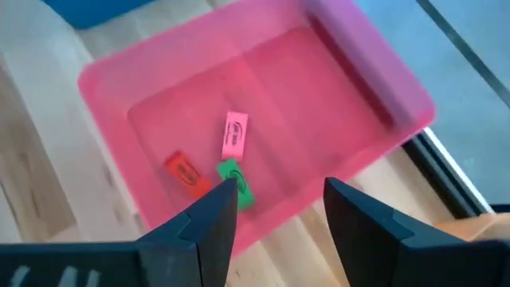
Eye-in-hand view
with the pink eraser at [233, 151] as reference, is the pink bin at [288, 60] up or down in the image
up
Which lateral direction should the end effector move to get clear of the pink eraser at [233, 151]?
right
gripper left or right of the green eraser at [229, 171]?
right
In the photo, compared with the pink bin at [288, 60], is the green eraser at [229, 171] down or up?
down
